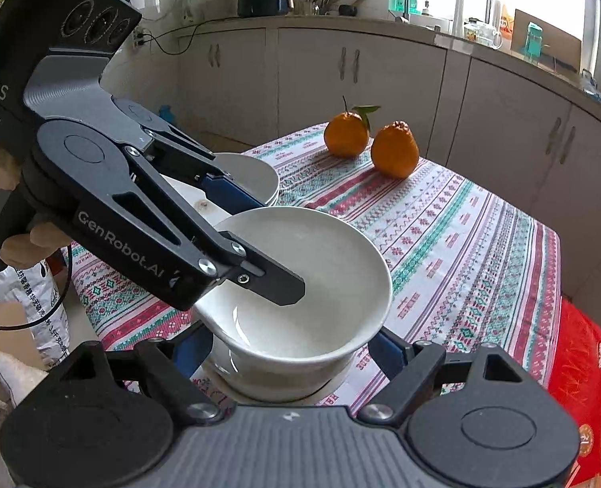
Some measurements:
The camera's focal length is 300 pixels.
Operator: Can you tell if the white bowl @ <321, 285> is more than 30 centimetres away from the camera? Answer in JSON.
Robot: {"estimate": false}
